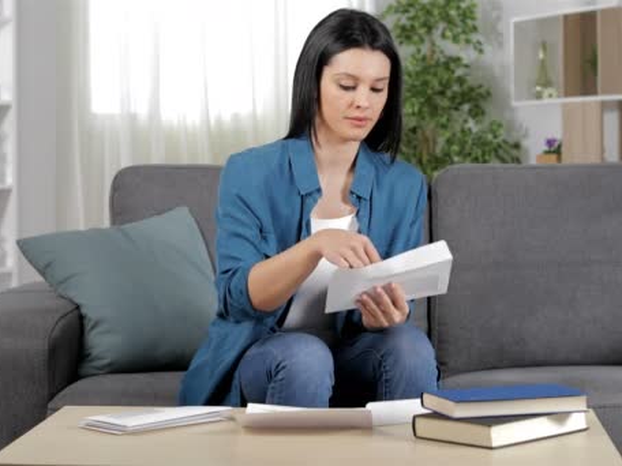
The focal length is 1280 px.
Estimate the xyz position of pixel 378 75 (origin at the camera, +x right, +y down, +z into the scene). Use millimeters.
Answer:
(124, -289, 2349)

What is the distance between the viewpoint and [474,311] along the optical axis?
2902 mm

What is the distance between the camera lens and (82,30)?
605 cm

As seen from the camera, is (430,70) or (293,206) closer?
(293,206)

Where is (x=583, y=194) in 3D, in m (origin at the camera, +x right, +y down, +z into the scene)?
(0.63, -0.09, 2.98)

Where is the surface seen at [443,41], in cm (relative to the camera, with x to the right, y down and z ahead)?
(69, -99, 663)

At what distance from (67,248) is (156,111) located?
333cm

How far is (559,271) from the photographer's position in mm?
2929

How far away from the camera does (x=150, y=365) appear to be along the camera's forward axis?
111 inches

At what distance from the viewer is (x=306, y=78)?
2.39 meters

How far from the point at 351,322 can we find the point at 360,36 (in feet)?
1.73

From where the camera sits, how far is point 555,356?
2892mm

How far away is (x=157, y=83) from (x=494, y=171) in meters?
3.41

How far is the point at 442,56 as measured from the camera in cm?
648

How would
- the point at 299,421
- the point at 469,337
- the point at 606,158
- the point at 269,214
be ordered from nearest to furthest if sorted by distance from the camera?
the point at 299,421, the point at 269,214, the point at 469,337, the point at 606,158

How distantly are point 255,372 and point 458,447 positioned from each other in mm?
523

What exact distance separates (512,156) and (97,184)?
79.7 inches

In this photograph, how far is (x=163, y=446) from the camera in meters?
1.74

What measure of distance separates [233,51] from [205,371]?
4139mm

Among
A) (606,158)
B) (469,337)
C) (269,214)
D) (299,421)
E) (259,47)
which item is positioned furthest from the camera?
(259,47)

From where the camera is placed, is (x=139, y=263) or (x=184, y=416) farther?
(x=139, y=263)

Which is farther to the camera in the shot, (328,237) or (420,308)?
(420,308)

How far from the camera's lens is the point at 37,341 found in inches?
101
